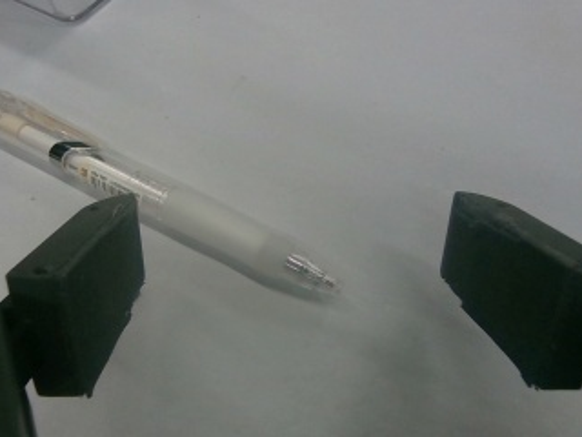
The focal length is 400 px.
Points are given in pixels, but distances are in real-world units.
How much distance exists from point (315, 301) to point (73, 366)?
0.211 ft

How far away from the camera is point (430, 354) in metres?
0.11

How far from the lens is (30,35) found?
0.510 ft

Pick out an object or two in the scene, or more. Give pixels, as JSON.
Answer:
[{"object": "white pen", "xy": [144, 195]}]

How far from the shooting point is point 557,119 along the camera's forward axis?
147 mm

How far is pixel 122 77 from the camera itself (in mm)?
147

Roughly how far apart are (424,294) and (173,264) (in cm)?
7.2

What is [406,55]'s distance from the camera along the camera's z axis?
15.9 cm

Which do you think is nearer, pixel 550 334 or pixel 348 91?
pixel 550 334

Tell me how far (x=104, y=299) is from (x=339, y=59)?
0.414ft

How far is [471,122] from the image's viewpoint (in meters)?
0.14

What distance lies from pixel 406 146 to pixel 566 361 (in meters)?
0.08

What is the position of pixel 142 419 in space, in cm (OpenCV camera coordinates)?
(-3.7, 5.0, 9.5)

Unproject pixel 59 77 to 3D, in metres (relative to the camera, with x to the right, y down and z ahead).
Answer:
(-0.089, -0.054, 0.146)

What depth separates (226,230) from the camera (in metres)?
0.12

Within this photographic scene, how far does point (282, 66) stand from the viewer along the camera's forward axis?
15.3cm

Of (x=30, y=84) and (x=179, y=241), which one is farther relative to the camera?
(x=30, y=84)
